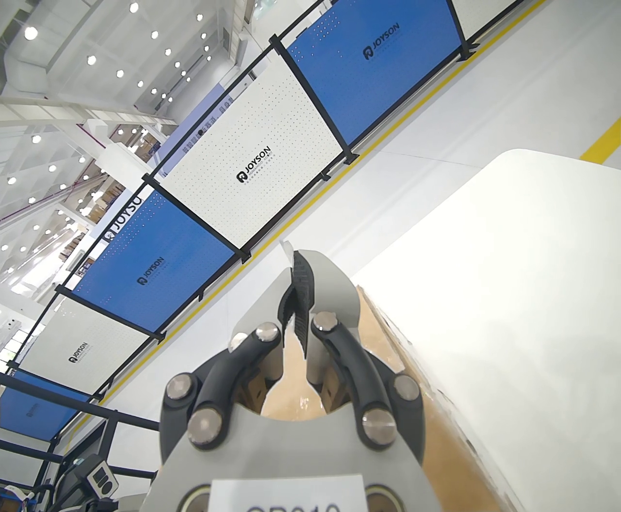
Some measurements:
the spot at pixel <381, 214> distance to camera: 1.57 meters.
depth at the spot at pixel <482, 278>: 0.34 meters.
straight-line distance the spot at pixel <126, 256> to the spot at pixel <381, 214>: 2.26 meters.
the spot at pixel <91, 260> or the spot at pixel <74, 362> farther away: The spot at pixel <74, 362>.
